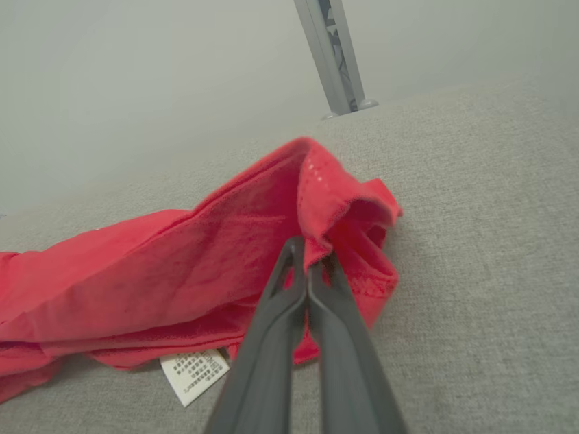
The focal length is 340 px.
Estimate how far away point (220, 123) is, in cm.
67.9
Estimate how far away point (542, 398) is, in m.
0.108
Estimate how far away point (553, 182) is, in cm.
17.3
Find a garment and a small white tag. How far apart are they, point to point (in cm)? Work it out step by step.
Garment: at (140, 292), depth ≈ 14.4 cm
Small white tag: at (194, 369), depth ≈ 15.9 cm
Offset across the image ≈ 4.4 cm
Depth offset = 15.9 - 14.4 = 1.5 cm
Straight-line distance = √(offset across the image² + depth offset²) = √(4.4² + 1.5²) = 4.6 cm
